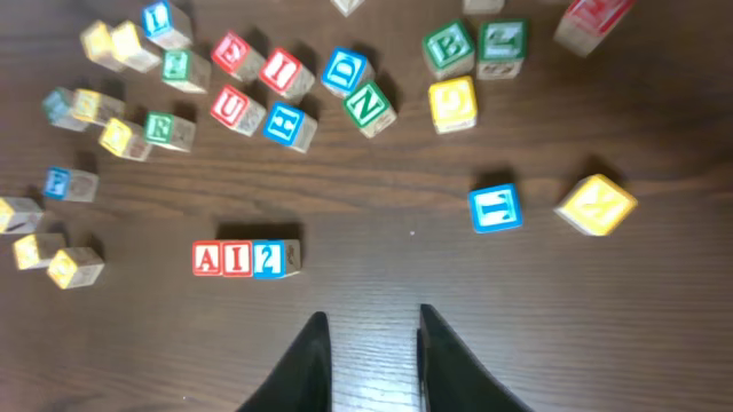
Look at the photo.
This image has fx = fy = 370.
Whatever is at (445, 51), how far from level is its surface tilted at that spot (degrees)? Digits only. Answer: 2
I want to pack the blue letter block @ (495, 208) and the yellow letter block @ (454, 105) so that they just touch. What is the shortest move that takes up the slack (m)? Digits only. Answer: 0.05
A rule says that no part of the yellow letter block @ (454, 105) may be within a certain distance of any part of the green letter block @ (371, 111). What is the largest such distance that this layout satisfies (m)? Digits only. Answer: 0.03
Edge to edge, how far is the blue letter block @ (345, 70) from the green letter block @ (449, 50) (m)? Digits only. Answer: 0.04
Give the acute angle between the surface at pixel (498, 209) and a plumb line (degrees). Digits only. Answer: 89
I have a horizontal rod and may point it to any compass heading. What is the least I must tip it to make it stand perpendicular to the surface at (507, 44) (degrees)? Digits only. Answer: 89
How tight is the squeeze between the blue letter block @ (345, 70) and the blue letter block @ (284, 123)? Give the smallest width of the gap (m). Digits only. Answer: 0.03
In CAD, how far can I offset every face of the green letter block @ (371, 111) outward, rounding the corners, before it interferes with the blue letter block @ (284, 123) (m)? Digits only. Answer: 0.04
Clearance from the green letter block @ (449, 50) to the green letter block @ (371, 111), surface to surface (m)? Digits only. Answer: 0.04
